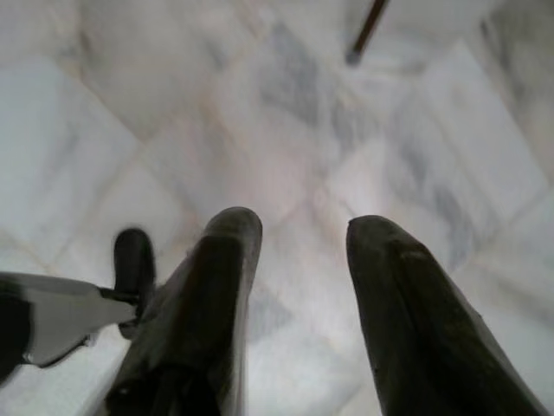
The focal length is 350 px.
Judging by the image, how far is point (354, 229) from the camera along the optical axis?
9.6cm

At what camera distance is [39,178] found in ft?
2.053

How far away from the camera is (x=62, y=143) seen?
2.055 feet

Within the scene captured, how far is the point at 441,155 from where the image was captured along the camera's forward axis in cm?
63.8

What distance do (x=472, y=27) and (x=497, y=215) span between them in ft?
1.147

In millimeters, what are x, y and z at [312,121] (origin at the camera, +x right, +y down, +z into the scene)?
(68, -151, 634)

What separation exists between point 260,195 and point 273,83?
0.205 metres

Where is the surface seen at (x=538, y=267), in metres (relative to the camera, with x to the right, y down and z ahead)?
(0.486, 0.115, 0.638)

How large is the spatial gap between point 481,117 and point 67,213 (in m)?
0.776

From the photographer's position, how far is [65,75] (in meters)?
0.627

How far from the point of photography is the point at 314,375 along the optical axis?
0.636 m

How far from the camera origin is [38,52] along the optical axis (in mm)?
627

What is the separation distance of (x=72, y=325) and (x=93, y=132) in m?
0.372

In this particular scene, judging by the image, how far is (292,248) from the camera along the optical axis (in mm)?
635

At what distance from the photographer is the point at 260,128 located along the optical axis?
2.078ft

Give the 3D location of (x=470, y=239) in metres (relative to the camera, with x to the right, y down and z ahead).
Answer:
(0.359, 0.064, 0.639)

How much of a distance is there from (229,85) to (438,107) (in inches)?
15.12

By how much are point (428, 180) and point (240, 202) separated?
0.348 meters
